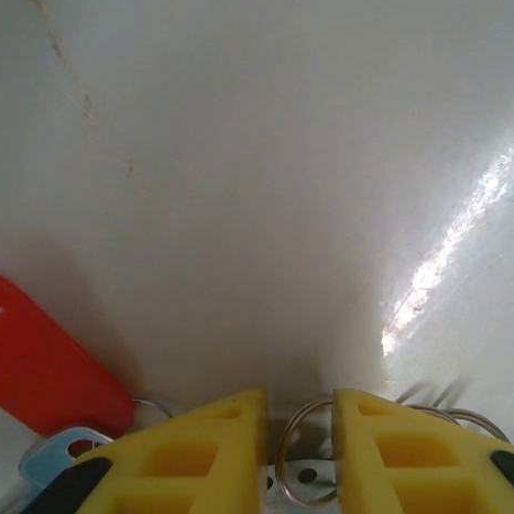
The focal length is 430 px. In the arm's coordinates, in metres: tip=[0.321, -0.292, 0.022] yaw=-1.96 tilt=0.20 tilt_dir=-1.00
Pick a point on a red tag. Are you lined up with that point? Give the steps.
Red tag: pixel (2, 343)
Going straight down, the gripper lands at: (299, 405)
Gap right in the image ≈ -0.056 m
Gap up in the image ≈ 0.021 m
Image right, in the arm's axes = (cos(yaw), sin(yaw)) = (cos(-1.96), sin(-1.96)) = (-0.379, -0.925)
Image up, in the arm's axes = (-sin(yaw), cos(yaw)) = (0.925, -0.379)
Move = gap right × image right + gap up × image up = -0.056 × (-0.379, -0.925) + 0.021 × (0.925, -0.379) = (0.041, 0.044) m
New position = tip + move = (0.321, -0.292) + (0.041, 0.044) = (0.362, -0.248) m
Distance to move = √(0.041² + 0.044²) = 0.060 m
Lined up (within 0.02 m)? 0.060 ≥ 0.02, so no
